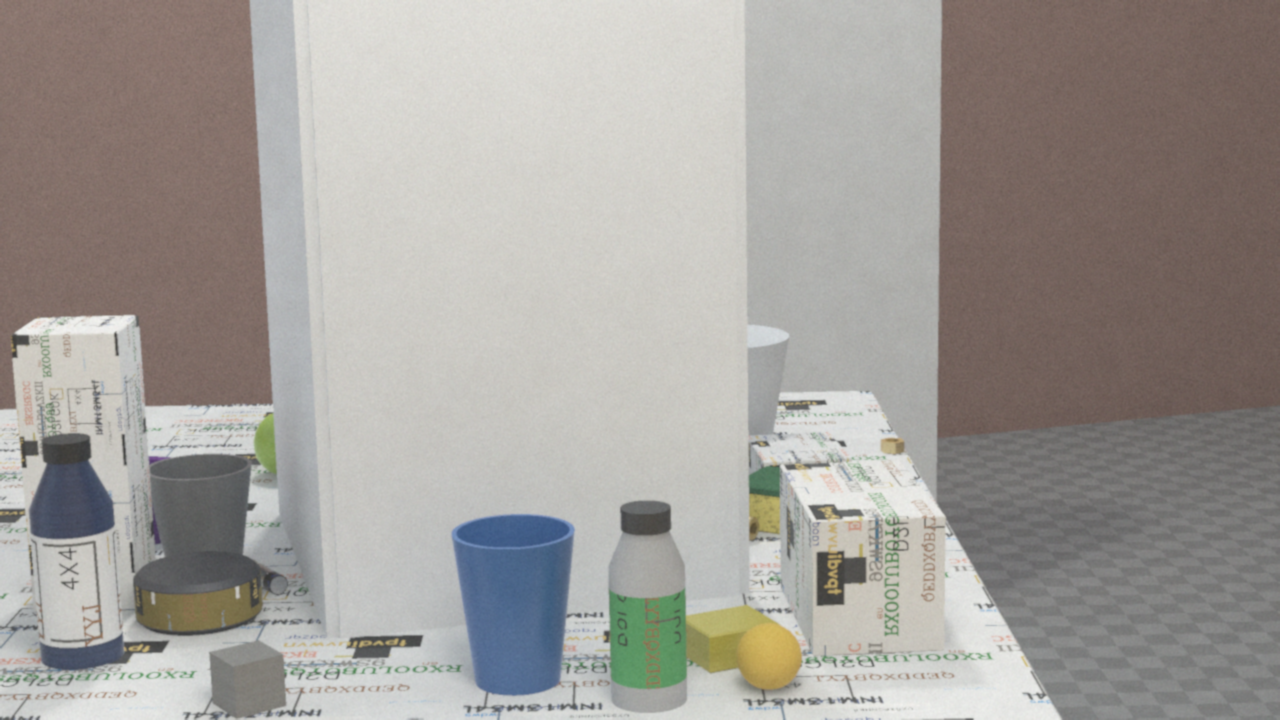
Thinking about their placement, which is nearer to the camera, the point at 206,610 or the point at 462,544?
the point at 462,544

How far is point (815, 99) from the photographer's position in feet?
10.961

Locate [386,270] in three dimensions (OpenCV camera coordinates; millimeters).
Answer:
(-162, -57, 1290)

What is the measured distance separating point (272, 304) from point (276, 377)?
57 mm

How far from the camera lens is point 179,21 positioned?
163.77 inches

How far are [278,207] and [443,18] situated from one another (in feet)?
0.788

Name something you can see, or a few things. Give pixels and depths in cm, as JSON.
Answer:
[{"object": "bottle", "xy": [647, 612], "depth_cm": 117.7}, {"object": "cup", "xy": [515, 599], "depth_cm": 120.2}]

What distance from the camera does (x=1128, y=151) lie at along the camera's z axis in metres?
4.857

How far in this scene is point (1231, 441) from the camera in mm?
4768

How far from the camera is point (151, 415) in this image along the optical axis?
1.981 meters

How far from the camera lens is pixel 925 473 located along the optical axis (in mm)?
3473

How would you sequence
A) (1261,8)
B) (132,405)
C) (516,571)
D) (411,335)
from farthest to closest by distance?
(1261,8), (132,405), (411,335), (516,571)

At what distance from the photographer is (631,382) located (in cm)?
135.0

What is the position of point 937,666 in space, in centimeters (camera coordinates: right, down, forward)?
(18.5, 19.1, 125.7)

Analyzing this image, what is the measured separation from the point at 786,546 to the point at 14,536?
62.2 centimetres

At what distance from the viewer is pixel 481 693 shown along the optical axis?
1226 millimetres

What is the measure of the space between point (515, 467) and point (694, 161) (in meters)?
0.235

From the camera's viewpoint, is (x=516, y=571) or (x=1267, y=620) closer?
(x=516, y=571)
